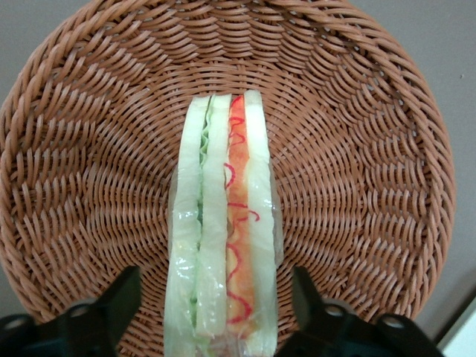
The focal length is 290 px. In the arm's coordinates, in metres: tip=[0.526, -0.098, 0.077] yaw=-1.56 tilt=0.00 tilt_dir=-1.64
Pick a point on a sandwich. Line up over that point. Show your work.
Sandwich: at (223, 246)
Going straight down, the gripper lands at: (218, 274)
Gap right in the image: about 0.004 m
Gap up in the image: about 0.029 m
Image right, in the arm's axes = (cos(yaw), sin(yaw)) = (cos(-1.56), sin(-1.56)) = (0.011, -1.000)
Image up, in the arm's axes = (-sin(yaw), cos(yaw)) = (1.000, 0.011)
Move = gap right * image right + gap up * image up = 0.004 * (0.011, -1.000) + 0.029 * (1.000, 0.011) = (0.029, -0.004) m
New position = tip + move = (0.526, -0.098) + (0.029, -0.004) = (0.555, -0.102) m
Length of the move = sqrt(0.029^2 + (-0.004)^2) = 0.029 m
Lined up before moving (within 0.02 m)? 0.029 >= 0.02, so no
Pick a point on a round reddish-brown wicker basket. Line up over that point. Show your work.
Round reddish-brown wicker basket: at (358, 148)
Going straight down, the gripper lands at: (218, 274)
Gap right in the image: about 0.102 m
Gap up in the image: about 0.068 m
Image right, in the arm's axes = (cos(yaw), sin(yaw)) = (cos(-1.56), sin(-1.56)) = (0.011, -1.000)
Image up, in the arm's axes = (-sin(yaw), cos(yaw)) = (1.000, 0.011)
Move = gap right * image right + gap up * image up = 0.102 * (0.011, -1.000) + 0.068 * (1.000, 0.011) = (0.069, -0.101) m
New position = tip + move = (0.526, -0.098) + (0.069, -0.101) = (0.595, -0.199) m
Length of the move = sqrt(0.069^2 + (-0.101)^2) = 0.122 m
Lined up before moving (within 0.02 m)? 0.122 >= 0.02, so no
